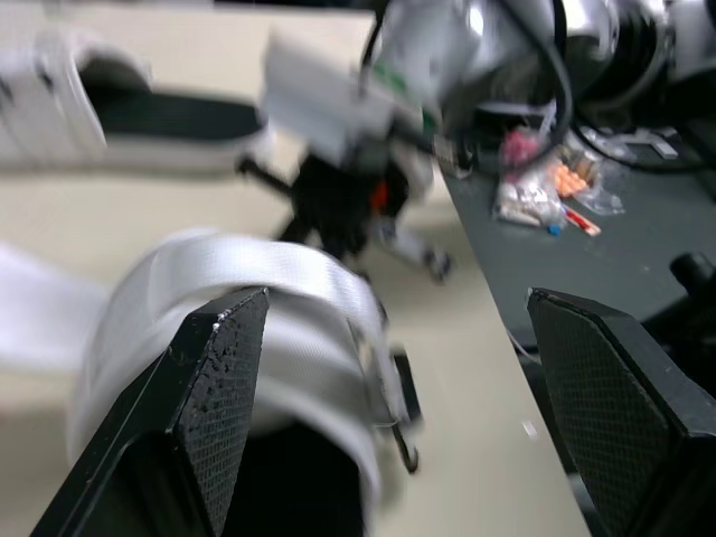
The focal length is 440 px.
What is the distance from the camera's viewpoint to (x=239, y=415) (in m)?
0.081

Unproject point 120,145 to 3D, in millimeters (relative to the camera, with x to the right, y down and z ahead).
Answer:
(-172, -87, 313)

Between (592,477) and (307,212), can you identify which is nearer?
(592,477)

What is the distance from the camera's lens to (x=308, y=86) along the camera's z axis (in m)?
0.149

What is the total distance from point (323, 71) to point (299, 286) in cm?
7.7

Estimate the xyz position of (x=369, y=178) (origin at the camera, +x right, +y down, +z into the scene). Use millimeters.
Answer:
(4, -39, 191)

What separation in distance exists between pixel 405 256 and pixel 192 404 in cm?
14.7

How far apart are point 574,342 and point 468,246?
235 millimetres

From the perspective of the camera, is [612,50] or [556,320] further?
[612,50]

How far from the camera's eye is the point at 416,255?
19.8cm

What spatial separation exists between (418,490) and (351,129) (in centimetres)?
15.6

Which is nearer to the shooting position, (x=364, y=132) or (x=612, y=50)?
(x=364, y=132)

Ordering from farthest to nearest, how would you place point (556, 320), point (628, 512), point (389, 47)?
1. point (389, 47)
2. point (556, 320)
3. point (628, 512)

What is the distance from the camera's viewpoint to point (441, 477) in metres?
0.201

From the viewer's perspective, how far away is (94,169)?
1.067 ft

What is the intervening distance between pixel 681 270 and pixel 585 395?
2.099ft

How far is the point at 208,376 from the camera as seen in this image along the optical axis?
6.8 centimetres

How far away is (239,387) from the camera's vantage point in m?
0.082

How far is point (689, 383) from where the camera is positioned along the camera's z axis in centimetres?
6.3

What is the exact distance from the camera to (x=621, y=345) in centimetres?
6.9

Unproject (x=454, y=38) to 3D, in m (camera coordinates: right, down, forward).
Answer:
(0.043, -0.106, 0.202)

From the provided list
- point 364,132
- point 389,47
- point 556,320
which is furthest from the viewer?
point 389,47

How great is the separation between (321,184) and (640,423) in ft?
0.506
